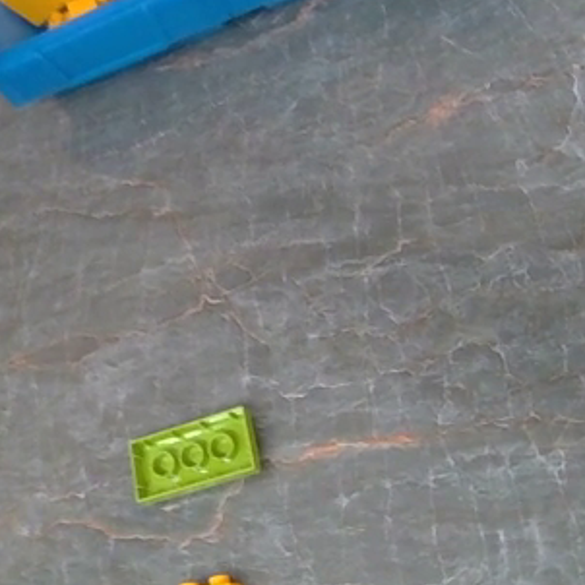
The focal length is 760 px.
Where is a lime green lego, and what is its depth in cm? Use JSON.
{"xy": [200, 454], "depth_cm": 37.0}
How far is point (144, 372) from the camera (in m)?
0.408
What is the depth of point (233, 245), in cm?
40.7
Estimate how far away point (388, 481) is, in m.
0.334
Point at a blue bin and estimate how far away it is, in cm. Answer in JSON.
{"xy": [31, 62], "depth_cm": 45.0}
